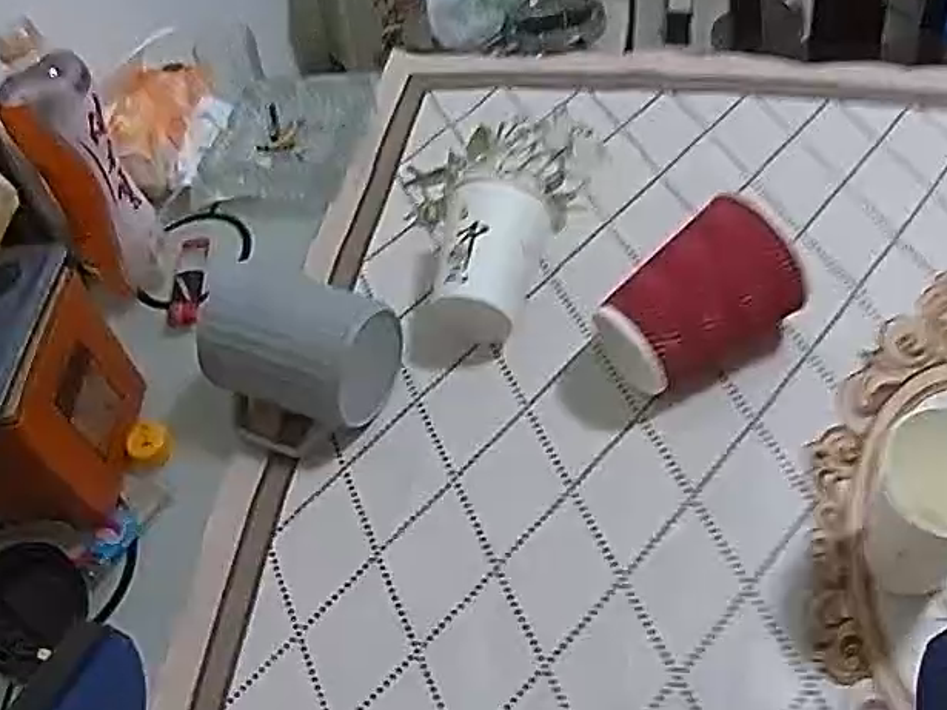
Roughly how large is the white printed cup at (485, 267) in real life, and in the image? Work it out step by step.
Real size ≈ 10.5 cm
Edges: (464, 343), (510, 182)
Apparent size = √((510 − 464)² + (343 − 182)²) = 167 px
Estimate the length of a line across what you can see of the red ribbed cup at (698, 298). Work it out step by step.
Real size ≈ 8.3 cm
Edges: (656, 251), (750, 355)
Apparent size = √((750 − 656)² + (355 − 251)²) = 140 px
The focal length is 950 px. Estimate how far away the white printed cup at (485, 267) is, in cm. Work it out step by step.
Distance = focal length × real size / apparent size = 950 × 10.5 / 167 = 59.7 cm
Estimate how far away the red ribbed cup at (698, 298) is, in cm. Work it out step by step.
Distance = focal length × real size / apparent size = 950 × 8.3 / 140 = 56.3 cm
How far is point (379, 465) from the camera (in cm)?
54.9
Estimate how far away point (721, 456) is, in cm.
52.8
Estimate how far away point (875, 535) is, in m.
0.444
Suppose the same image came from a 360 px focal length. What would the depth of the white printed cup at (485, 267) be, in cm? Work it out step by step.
Distance = focal length × real size / apparent size = 360 × 10.5 / 167 = 22.6 cm
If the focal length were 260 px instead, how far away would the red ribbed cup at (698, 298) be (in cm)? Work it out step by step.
Distance = focal length × real size / apparent size = 260 × 8.3 / 140 = 15.4 cm
